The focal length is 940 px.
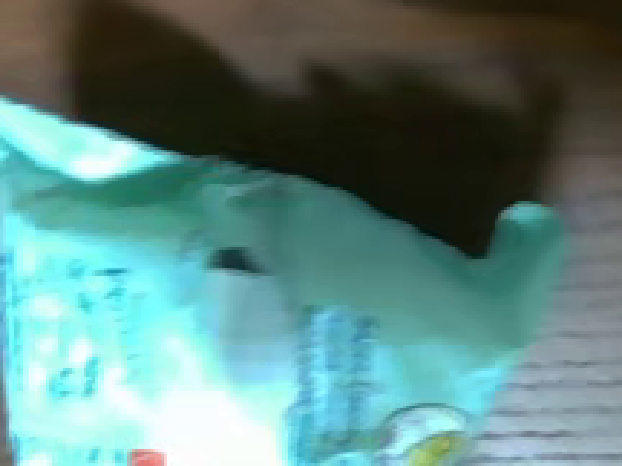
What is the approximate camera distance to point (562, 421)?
0.136 m

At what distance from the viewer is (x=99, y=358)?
0.110 metres

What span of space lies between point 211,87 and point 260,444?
58 mm

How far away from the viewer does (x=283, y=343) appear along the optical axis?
0.326ft

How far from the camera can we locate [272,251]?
4.02 inches

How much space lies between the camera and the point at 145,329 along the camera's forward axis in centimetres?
10.5

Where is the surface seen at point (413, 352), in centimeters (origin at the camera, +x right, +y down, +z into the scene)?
(1.2, 1.3, 10.3)

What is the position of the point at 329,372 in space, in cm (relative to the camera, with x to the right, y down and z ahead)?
(0.2, 1.5, 10.1)

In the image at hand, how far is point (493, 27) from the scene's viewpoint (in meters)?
0.126

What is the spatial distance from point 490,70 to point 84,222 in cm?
5.7

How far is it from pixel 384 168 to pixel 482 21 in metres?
0.024

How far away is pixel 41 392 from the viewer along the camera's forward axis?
116 millimetres

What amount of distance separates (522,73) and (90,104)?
64mm

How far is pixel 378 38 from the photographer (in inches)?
5.14

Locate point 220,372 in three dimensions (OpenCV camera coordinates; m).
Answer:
(-0.010, 0.015, 0.101)

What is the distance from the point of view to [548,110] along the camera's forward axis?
0.127 m

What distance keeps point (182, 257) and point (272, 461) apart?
0.024 meters
